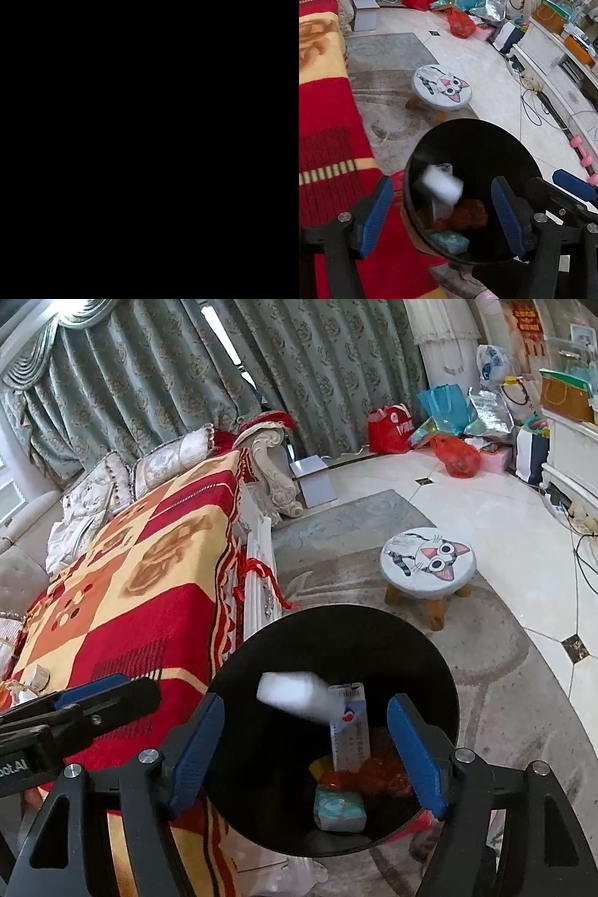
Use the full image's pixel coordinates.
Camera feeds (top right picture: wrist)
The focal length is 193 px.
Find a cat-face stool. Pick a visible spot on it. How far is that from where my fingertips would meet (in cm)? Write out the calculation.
Where the fingertips would meet: at (441, 184), depth ≈ 13.1 cm
Cat-face stool: at (441, 86), depth ≈ 79.0 cm
Ahead = object depth - fingertip depth = 79.0 - 13.1 = 65.9 cm
Right of the fingertips ≈ -0.2 cm
Down from the fingertips ≈ -23.4 cm
Straight-line distance = √(ahead² + right² + down²) = √(65.9² + (-0.2)² + (-23.4)²) = 69.9 cm
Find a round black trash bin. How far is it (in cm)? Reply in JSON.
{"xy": [472, 133], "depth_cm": 29.6}
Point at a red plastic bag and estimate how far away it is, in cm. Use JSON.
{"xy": [469, 212], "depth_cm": 35.4}
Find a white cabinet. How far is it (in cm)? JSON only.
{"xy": [569, 68], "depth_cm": 117.8}
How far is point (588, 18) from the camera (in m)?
1.043
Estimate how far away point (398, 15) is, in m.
1.479
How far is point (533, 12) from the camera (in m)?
1.179
